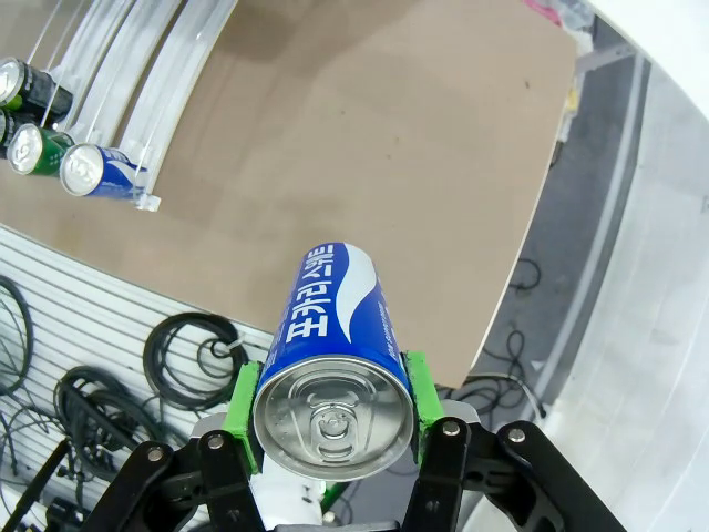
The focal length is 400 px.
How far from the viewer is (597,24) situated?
138.1 centimetres

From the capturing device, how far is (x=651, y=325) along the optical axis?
1.204 metres

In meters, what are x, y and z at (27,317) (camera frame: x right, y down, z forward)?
(-0.608, 0.077, 0.566)

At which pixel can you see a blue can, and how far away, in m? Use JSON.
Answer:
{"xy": [334, 355], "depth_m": 0.116}

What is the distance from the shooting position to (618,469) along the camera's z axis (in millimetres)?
1096

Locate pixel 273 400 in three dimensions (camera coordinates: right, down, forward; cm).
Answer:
(-2.5, 3.8, 11.8)

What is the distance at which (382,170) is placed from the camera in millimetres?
494

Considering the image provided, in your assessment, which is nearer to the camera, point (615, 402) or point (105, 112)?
point (105, 112)

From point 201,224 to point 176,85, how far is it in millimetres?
181

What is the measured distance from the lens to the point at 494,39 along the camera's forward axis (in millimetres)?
490

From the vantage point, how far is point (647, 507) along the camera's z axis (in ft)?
2.905

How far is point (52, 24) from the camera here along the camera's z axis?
380mm

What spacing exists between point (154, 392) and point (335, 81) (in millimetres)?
583

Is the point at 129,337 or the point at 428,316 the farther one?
the point at 129,337

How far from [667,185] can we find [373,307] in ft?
5.761

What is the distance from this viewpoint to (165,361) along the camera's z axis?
2.039ft

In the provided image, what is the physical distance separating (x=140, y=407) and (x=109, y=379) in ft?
0.249

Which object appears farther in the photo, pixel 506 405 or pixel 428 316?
pixel 506 405
